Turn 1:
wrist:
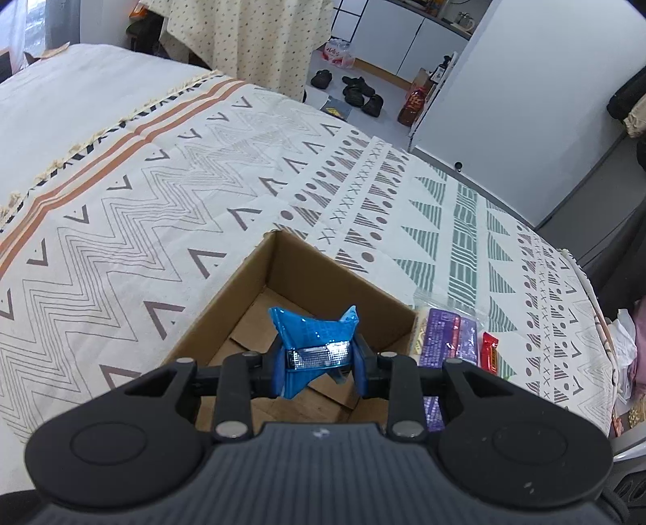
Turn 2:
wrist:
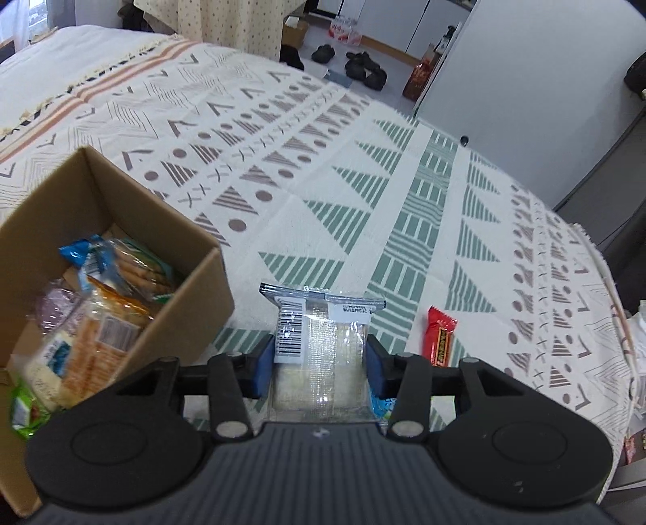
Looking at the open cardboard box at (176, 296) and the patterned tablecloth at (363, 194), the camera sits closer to the open cardboard box.
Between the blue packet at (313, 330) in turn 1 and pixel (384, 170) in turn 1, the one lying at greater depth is pixel (384, 170) in turn 1.
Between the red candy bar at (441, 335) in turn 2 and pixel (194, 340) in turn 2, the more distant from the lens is the red candy bar at (441, 335) in turn 2.
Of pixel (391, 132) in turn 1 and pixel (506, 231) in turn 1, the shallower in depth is pixel (506, 231) in turn 1.
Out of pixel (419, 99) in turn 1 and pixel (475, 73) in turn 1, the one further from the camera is pixel (419, 99) in turn 1.
